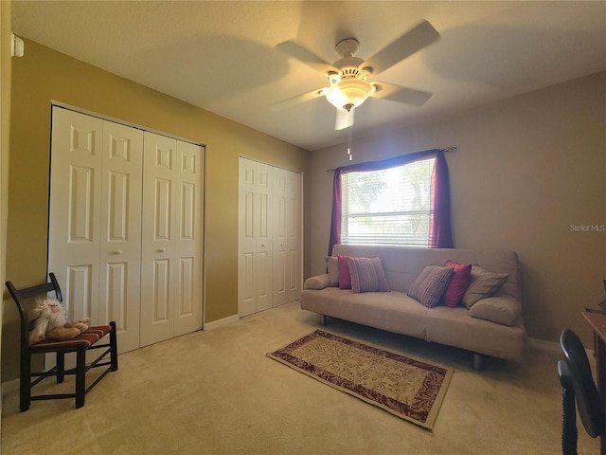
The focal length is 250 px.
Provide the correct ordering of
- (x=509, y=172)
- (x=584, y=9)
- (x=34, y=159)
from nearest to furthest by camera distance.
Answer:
(x=584, y=9) → (x=34, y=159) → (x=509, y=172)

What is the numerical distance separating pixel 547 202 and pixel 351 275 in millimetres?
2090

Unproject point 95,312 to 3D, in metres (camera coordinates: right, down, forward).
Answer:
(-1.81, 0.74, 2.14)

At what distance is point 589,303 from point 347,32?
3170 mm

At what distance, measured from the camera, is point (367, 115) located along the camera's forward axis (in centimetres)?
301

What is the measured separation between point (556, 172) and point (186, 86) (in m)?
3.74

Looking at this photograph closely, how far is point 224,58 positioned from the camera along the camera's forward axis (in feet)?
6.64

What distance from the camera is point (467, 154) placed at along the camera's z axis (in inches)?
114

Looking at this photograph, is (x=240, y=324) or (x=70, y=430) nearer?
(x=70, y=430)

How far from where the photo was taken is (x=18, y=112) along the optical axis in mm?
1789

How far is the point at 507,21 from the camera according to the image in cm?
165

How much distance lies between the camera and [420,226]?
3.22 meters

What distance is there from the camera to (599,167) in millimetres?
2232

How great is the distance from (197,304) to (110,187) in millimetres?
1502

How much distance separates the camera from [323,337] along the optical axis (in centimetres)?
263

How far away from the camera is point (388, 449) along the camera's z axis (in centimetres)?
130

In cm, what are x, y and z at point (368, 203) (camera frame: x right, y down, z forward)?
(99, -36, 371)

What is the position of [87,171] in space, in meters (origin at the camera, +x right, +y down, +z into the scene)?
(-1.84, -0.48, 2.10)

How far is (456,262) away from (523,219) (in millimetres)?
776

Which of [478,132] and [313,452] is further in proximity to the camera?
[478,132]

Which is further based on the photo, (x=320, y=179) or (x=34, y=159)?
(x=320, y=179)

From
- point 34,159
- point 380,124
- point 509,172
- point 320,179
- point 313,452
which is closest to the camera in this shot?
point 313,452

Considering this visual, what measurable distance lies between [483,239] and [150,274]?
11.9 ft
